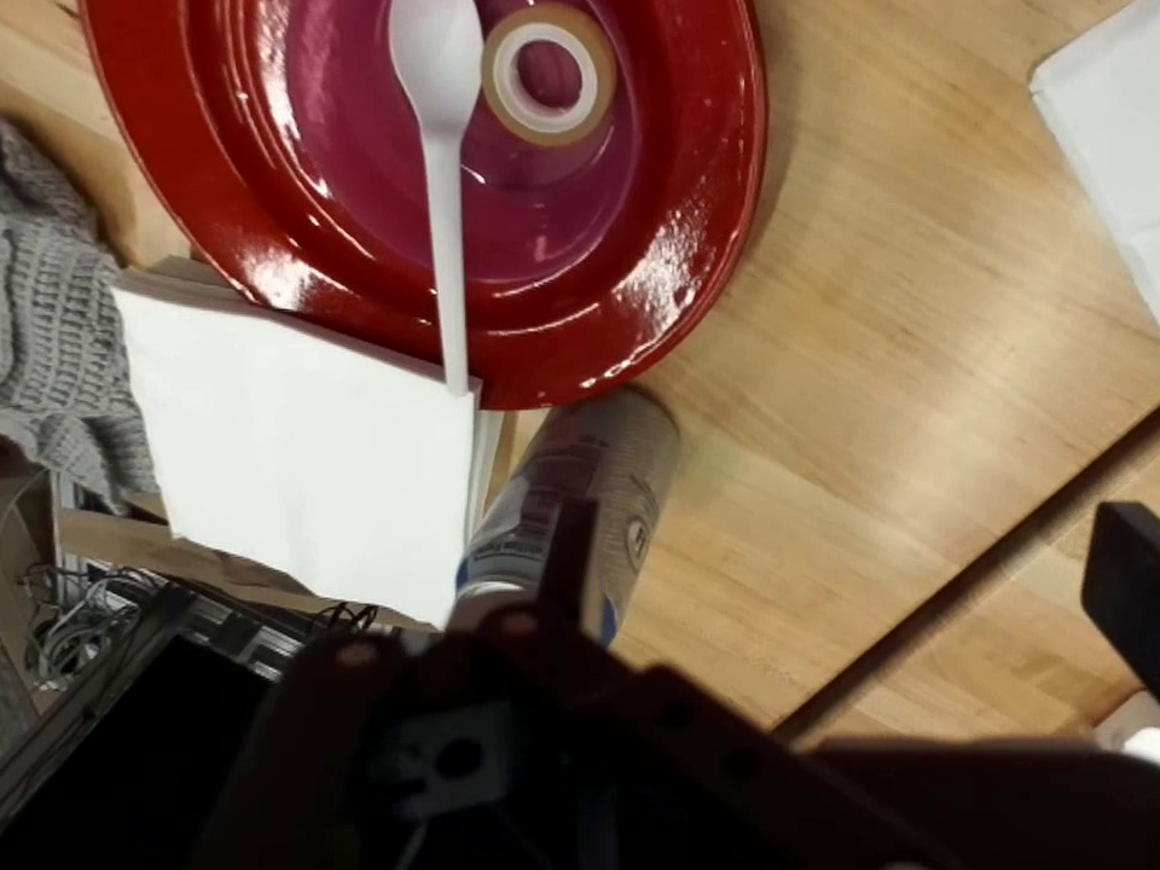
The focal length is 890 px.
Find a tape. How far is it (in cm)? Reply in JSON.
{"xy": [595, 76], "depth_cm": 30.0}
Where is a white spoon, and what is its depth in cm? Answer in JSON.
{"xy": [445, 180], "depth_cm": 30.9}
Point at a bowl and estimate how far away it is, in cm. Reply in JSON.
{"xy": [340, 146], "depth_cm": 35.2}
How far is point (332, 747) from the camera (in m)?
0.09
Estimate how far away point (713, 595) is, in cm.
46.4
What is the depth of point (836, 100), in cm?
30.2
